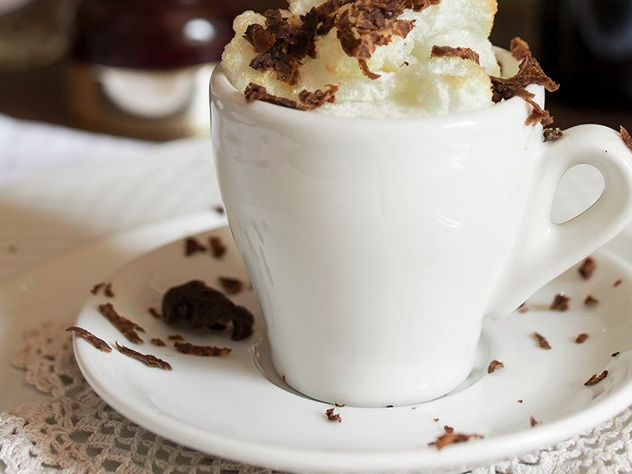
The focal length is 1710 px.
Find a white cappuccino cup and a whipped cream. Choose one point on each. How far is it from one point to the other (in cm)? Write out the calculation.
White cappuccino cup: pixel (401, 232), depth ~ 33.1 cm
Whipped cream: pixel (376, 32), depth ~ 32.8 cm
Offset in the image plane ~ 3.9 cm
Depth offset = 33.1 - 32.8 = 0.3 cm
Straight-line distance = sqrt(offset in the image plane**2 + depth offset**2) = sqrt(3.9**2 + 0.3**2) = 3.9 cm
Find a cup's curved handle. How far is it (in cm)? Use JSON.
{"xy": [579, 230], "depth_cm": 35.5}
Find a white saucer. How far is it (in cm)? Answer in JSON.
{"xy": [377, 434], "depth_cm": 33.0}
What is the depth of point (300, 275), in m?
0.341
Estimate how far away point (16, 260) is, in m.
0.420
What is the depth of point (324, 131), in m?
0.322
